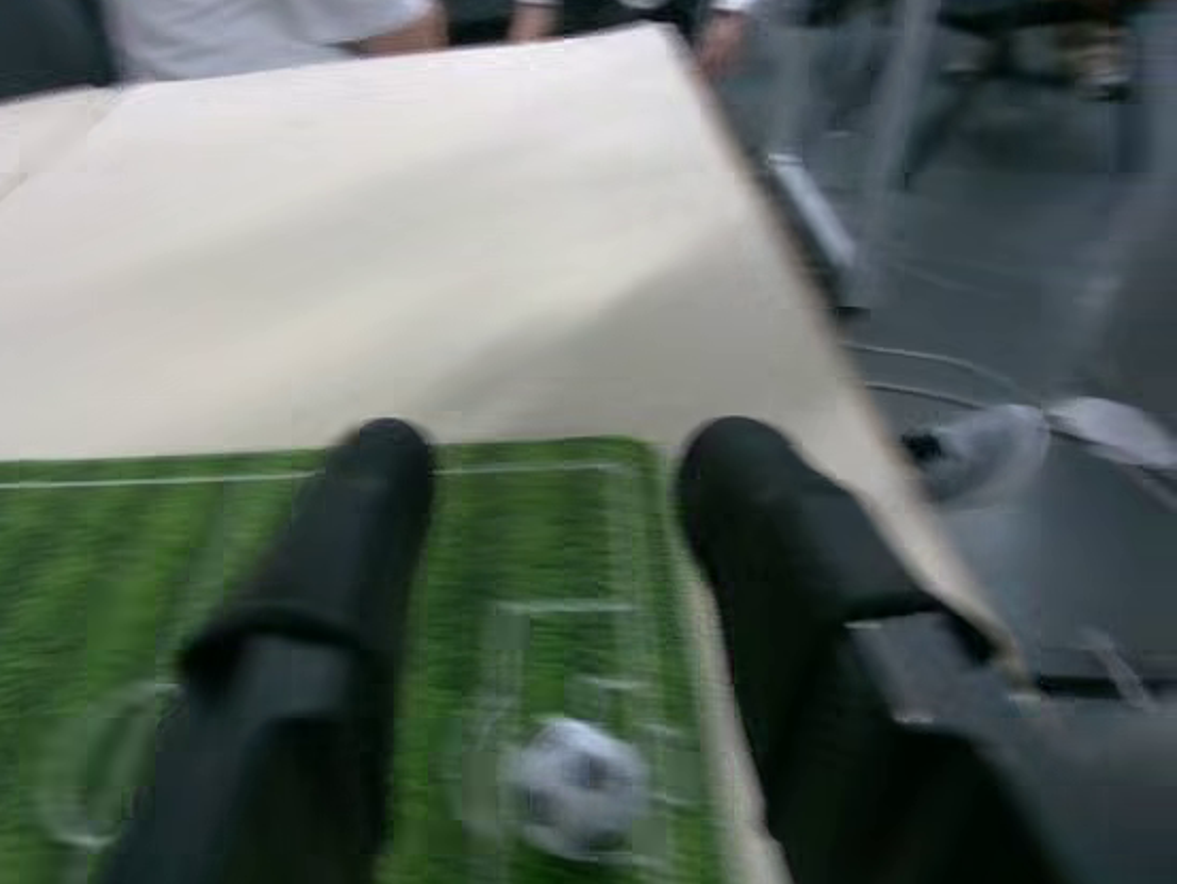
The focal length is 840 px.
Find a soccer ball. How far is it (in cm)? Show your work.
Position in the image: (577, 782)
Edge pixels: (512, 763), (637, 817)
Span in the image = √((637 - 512)² + (817 - 763)²) = 136 px
True span ≈ 2.5 cm
Depth = focal length · true span / span in the image = 840 · 2.5 / 136 = 15.4 cm
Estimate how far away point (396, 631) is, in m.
0.086
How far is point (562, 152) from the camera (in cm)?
43.2
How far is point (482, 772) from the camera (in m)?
0.156
